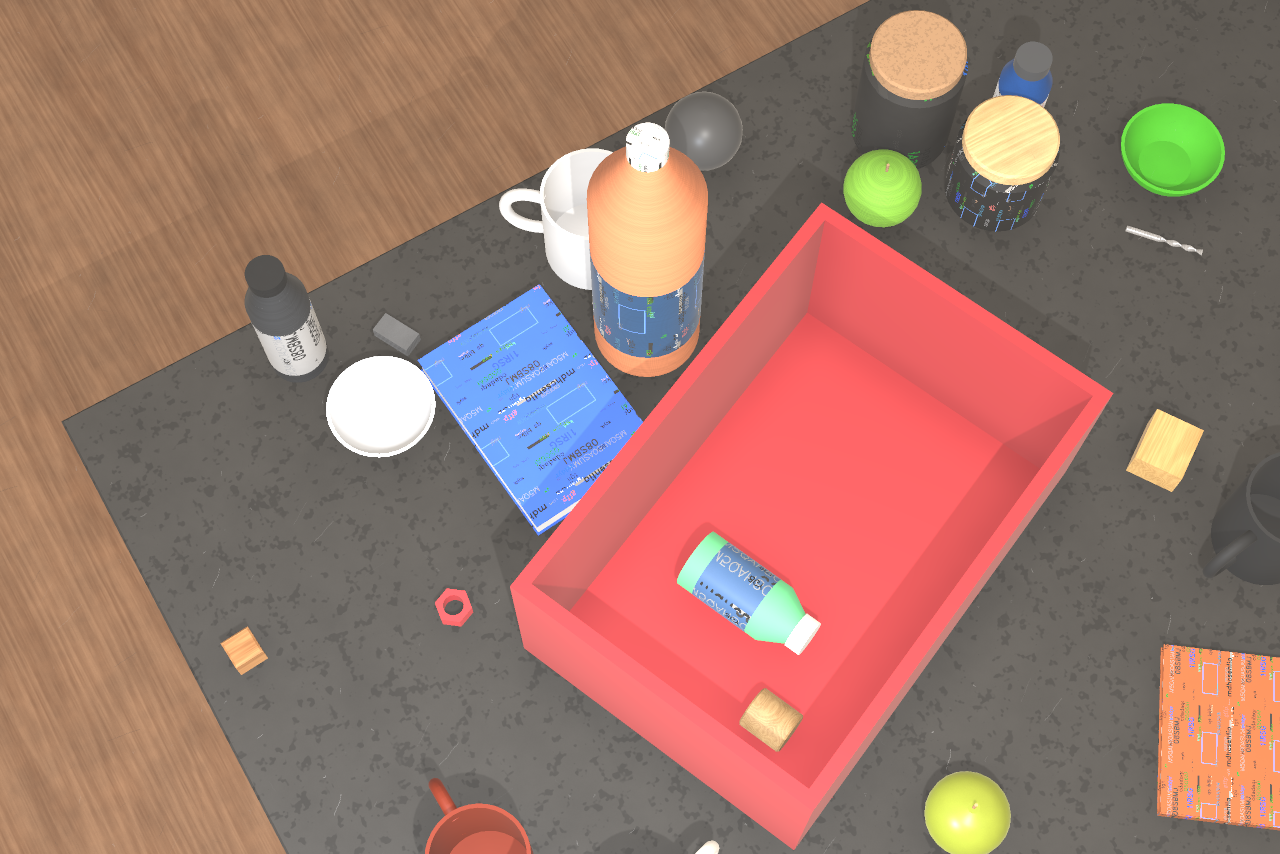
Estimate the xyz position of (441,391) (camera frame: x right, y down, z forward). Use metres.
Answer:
(-0.162, -0.029, 1.544)

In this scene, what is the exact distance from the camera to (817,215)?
1.44 meters

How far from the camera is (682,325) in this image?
1.50 m

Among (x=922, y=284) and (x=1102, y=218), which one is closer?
(x=922, y=284)

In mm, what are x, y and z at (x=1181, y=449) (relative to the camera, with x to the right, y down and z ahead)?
(433, 18, 1514)

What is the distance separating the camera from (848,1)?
259.9cm

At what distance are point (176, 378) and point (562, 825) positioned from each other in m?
0.49

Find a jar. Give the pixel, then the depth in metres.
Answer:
(910, 86), 1.522 metres

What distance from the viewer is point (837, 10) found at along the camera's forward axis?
8.509ft

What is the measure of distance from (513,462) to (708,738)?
0.32m

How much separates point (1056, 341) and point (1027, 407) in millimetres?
139

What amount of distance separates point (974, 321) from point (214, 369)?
0.63 m

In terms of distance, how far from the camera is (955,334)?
144.5 cm

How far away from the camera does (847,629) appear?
149.0 cm

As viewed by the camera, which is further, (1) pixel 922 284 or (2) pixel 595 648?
(1) pixel 922 284

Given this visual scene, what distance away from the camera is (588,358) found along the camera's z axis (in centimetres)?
155.4

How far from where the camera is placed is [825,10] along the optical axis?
8.510 feet

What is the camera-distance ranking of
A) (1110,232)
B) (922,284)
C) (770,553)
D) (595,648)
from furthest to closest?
1. (1110,232)
2. (770,553)
3. (922,284)
4. (595,648)
